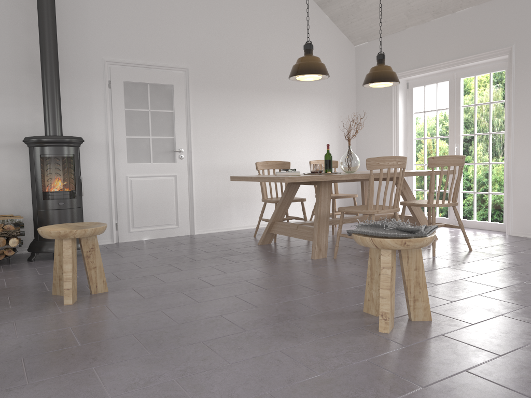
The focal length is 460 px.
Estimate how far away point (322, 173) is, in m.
4.68
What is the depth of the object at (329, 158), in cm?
470.6
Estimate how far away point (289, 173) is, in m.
4.47
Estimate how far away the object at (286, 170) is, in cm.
448.4
